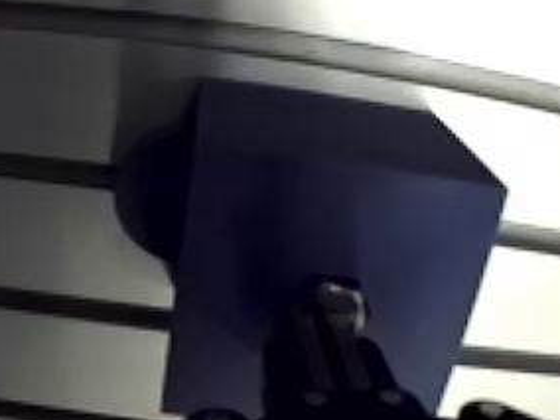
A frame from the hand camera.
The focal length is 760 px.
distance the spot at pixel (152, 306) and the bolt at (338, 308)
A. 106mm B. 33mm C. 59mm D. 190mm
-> A
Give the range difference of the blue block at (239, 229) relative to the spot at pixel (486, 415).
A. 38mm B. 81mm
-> A
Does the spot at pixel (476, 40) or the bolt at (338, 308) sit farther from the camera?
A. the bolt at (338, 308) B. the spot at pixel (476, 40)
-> B
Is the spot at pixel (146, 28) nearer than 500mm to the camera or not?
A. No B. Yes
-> B
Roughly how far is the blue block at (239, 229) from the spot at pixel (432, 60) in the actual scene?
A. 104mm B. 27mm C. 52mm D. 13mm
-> A
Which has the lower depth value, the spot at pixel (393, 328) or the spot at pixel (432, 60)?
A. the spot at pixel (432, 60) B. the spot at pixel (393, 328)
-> B
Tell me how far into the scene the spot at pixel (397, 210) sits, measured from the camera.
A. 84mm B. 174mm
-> B
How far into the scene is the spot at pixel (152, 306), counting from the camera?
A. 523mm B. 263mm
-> B
